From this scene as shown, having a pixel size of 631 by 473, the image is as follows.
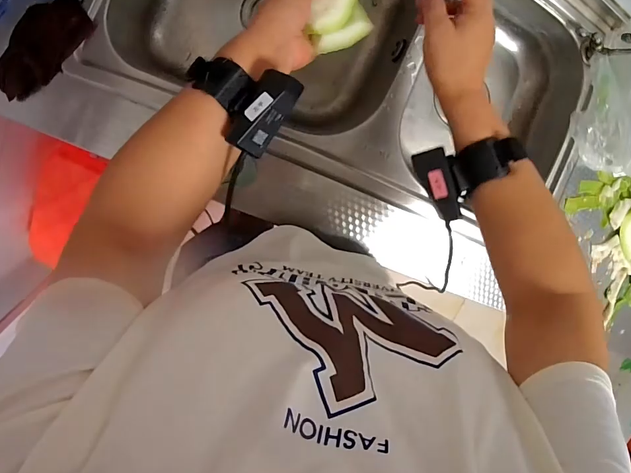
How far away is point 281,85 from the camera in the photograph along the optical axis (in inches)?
11.92

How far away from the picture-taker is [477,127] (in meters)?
0.32

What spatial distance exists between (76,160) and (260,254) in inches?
22.64

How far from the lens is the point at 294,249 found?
45.0 cm

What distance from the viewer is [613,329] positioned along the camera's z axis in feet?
2.06

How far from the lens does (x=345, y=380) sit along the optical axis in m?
0.23

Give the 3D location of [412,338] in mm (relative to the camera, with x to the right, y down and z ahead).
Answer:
(67, 71, 271)

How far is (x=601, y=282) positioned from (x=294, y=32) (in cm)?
65.9

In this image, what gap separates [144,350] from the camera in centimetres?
20.9

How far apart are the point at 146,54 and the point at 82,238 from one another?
433 millimetres

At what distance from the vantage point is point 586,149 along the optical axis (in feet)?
1.63

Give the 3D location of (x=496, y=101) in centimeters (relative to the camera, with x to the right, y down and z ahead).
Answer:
(32.0, -23.9, 64.0)

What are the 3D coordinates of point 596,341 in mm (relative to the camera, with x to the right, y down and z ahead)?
(223, 85, 259)

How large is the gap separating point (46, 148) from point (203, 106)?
630 millimetres

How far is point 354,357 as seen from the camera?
0.24 metres

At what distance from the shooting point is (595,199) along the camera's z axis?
0.55 metres
